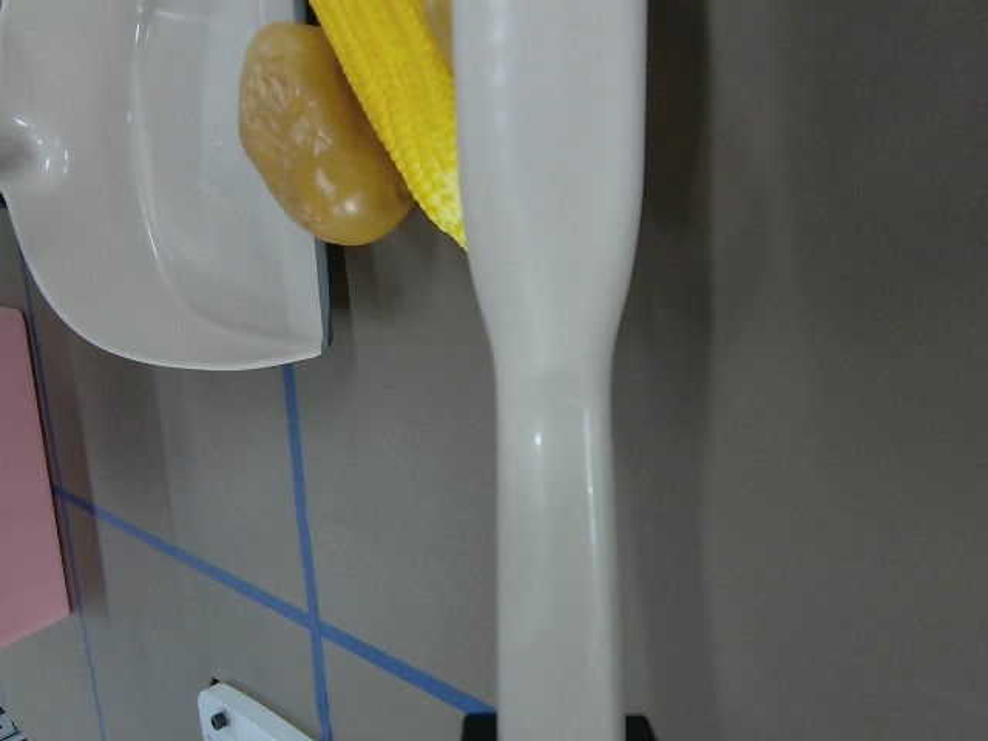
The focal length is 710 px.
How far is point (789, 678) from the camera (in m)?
0.219
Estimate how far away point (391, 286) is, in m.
0.307
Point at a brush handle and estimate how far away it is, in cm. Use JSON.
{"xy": [547, 309], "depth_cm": 14.1}
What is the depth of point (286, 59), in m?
0.254
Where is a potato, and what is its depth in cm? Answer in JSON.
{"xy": [315, 138], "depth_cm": 25.2}
